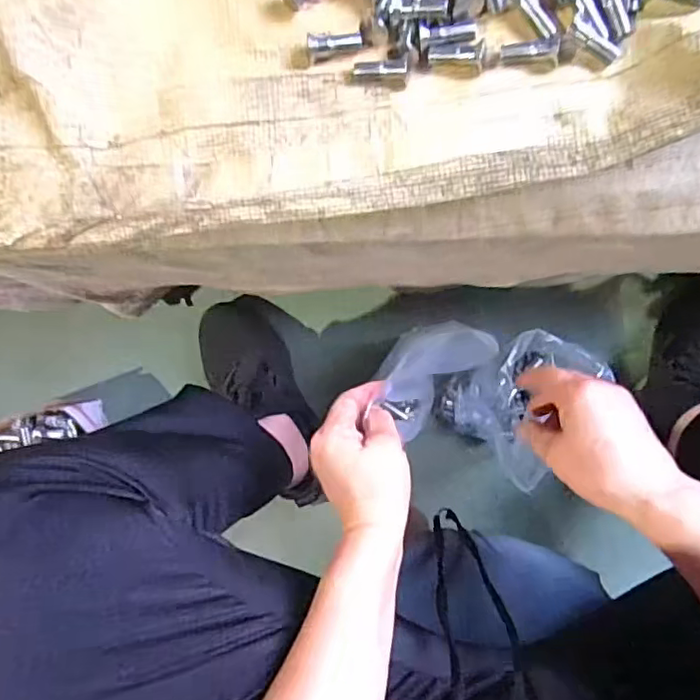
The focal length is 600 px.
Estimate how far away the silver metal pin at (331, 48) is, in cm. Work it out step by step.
Edges: (306, 48), (364, 45)
Actual span ~ 3.7 cm
Span in pixels = sqrt((364 - 306)**2 + (48 - 45)**2) = 58 px
Depth = focal length * actual span / span in pixels = 600 * 3.7 / 58 = 38.3 cm
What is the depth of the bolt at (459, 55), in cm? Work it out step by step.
Edges: (426, 62), (485, 54)
Actual span ~ 3.7 cm
Span in pixels = sqrt((485 - 426)**2 + (62 - 54)**2) = 60 px
Depth = focal length * actual span / span in pixels = 600 * 3.7 / 60 = 37.0 cm
